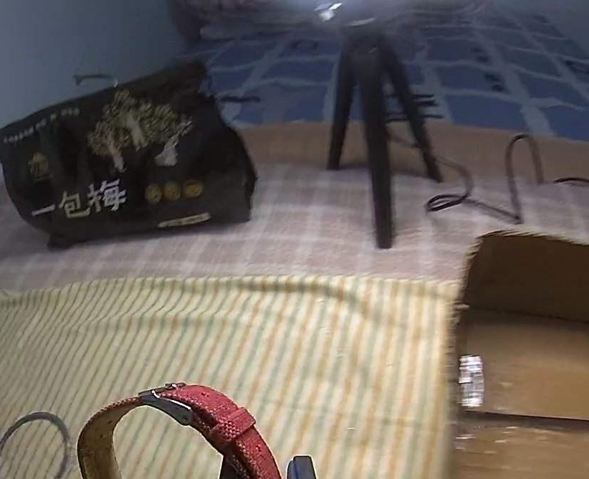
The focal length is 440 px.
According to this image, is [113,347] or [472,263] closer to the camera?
[472,263]

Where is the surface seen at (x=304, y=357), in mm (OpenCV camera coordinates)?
(6, 74, 271)

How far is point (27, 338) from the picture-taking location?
323 millimetres

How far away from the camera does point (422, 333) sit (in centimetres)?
27.3

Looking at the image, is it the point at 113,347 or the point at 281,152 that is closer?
the point at 113,347

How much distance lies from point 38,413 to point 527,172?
487mm

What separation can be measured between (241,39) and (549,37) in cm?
77.7

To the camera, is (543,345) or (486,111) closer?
(543,345)

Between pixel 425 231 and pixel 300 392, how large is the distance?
0.177 meters

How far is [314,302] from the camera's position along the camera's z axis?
0.303 meters

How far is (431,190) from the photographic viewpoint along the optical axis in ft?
1.309

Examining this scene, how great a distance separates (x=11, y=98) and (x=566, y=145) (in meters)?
0.773

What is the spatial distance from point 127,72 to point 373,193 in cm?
74.5

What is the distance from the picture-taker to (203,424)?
0.328 ft

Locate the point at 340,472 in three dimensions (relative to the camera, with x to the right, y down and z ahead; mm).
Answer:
(26, 122, 210)

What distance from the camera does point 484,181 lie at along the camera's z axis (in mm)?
399

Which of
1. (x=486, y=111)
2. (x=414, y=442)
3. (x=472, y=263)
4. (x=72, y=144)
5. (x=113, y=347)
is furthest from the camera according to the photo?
(x=486, y=111)

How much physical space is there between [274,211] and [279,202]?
1.3cm

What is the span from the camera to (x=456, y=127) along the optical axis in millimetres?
488

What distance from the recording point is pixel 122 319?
314mm

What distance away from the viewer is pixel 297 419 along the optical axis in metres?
0.238

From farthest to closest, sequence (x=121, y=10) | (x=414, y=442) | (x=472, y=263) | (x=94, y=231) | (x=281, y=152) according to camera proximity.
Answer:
(x=121, y=10) → (x=281, y=152) → (x=94, y=231) → (x=472, y=263) → (x=414, y=442)

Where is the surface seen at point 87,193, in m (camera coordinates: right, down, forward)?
(-0.191, -0.051, 0.382)
